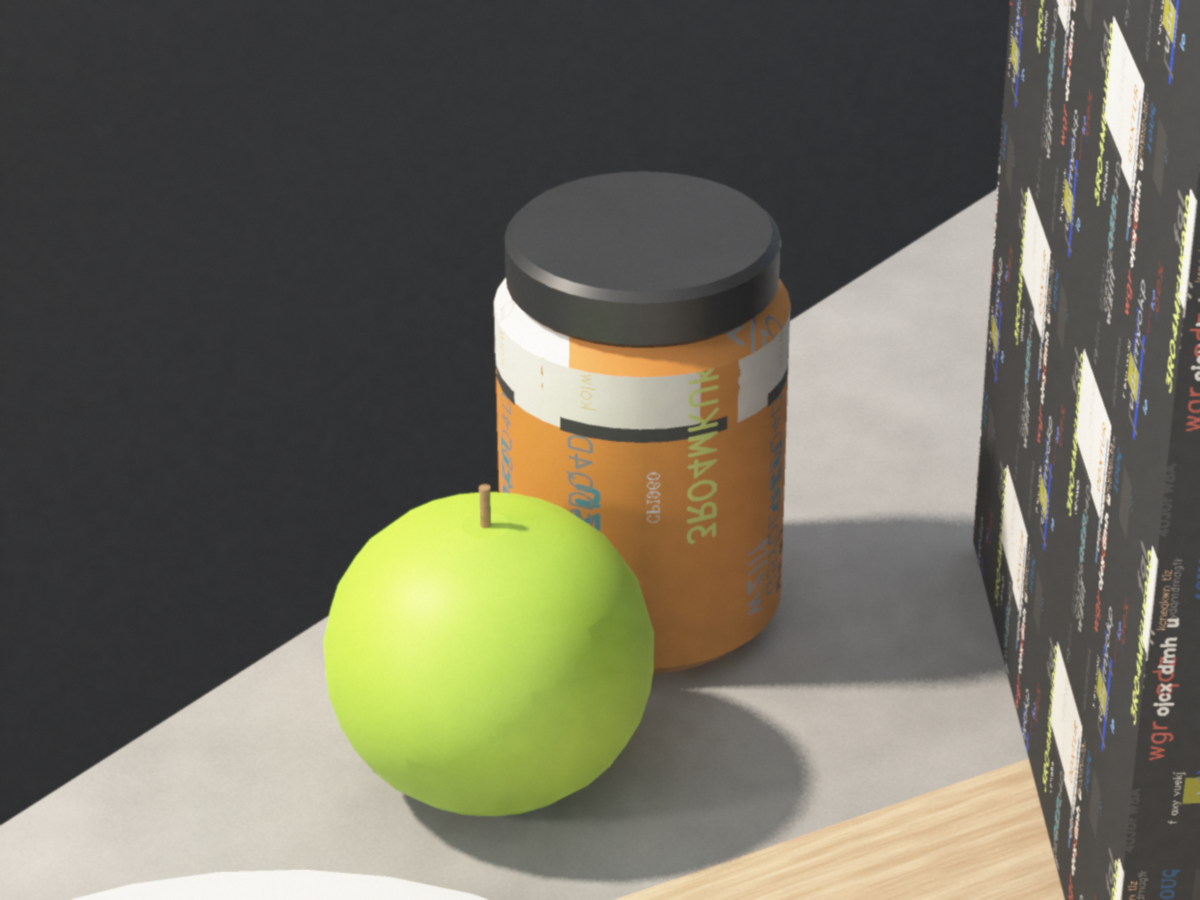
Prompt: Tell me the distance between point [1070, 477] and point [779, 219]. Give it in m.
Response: 0.688 m

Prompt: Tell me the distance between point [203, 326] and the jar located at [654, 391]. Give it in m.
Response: 0.390 m

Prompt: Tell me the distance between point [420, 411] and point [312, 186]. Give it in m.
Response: 0.128 m

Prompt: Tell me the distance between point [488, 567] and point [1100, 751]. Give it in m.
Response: 0.141 m

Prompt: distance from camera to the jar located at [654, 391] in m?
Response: 0.716 m

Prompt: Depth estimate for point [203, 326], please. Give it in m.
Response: 1.075 m

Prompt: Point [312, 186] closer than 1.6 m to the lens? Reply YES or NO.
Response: YES

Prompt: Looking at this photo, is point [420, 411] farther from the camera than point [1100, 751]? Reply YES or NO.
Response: YES

